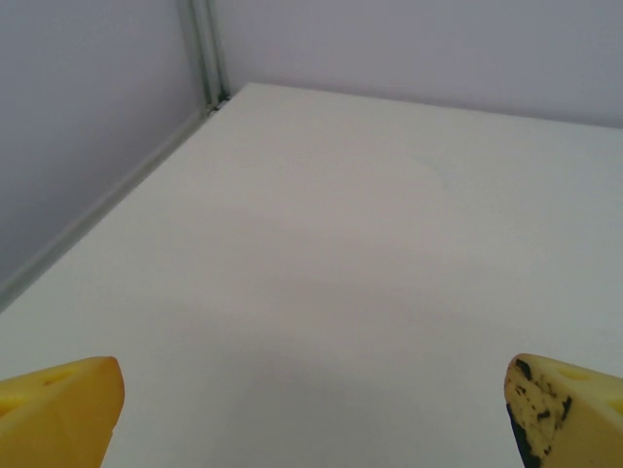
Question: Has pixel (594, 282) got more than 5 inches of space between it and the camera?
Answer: yes

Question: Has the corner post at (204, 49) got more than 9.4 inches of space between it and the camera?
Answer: yes

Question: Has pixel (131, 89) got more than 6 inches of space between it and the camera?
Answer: yes

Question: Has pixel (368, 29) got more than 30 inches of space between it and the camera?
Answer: no

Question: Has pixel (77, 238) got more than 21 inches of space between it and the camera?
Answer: no

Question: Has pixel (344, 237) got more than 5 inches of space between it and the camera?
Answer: yes

